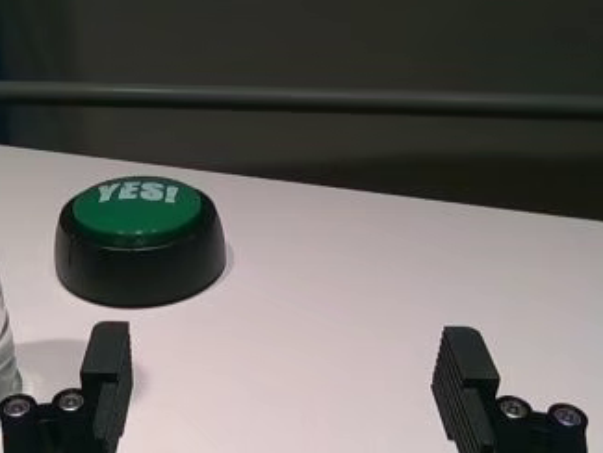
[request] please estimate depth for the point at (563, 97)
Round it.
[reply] approx. 75 cm
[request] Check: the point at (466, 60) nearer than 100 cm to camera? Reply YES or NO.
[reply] YES
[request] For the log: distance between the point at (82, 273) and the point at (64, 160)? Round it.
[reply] approx. 17 cm
